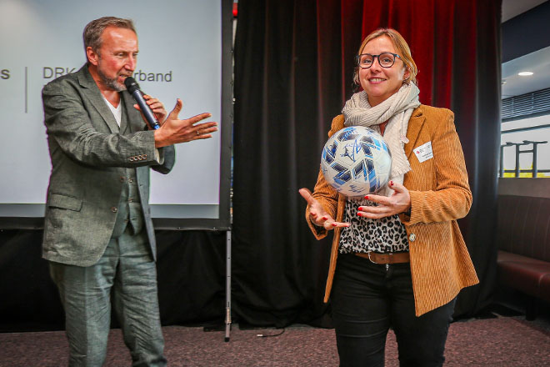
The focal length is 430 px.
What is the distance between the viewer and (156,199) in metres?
2.77

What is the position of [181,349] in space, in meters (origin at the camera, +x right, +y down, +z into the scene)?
(-0.60, 1.06, 2.72)

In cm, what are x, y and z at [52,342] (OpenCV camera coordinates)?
(-147, 105, 280)

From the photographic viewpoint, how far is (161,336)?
172 centimetres

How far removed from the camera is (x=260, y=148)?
310 centimetres

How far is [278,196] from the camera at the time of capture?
314 centimetres

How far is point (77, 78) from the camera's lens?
5.20 ft

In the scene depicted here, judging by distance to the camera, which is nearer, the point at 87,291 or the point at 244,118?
the point at 87,291

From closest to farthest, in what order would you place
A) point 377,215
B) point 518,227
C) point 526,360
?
point 377,215
point 526,360
point 518,227

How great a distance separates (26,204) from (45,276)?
0.61m

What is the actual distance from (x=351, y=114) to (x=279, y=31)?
1894 millimetres

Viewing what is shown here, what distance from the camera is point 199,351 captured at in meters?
2.68

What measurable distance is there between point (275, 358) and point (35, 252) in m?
1.82

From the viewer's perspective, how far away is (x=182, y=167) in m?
2.79

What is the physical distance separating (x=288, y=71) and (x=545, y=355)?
2.50 metres

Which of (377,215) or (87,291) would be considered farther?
(87,291)

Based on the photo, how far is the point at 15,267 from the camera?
9.75 ft

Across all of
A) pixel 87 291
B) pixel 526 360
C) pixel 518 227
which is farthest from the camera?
pixel 518 227

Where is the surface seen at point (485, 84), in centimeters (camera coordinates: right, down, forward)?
(168, -79, 340)

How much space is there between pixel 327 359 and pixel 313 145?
1468 millimetres

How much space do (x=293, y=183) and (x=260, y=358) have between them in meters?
1.20

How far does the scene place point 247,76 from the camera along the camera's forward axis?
10.1 ft

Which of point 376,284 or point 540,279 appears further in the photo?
point 540,279
